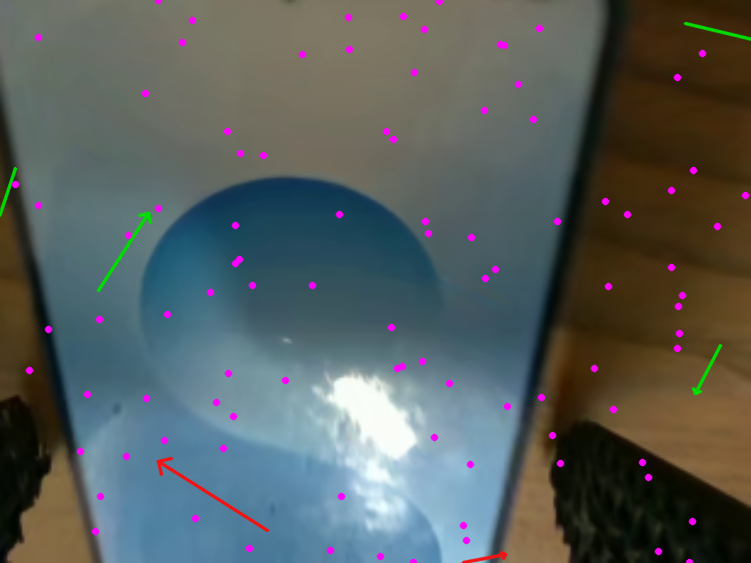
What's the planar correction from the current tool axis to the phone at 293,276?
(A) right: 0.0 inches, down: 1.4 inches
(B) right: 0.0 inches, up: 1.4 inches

B

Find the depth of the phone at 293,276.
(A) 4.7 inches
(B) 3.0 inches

B

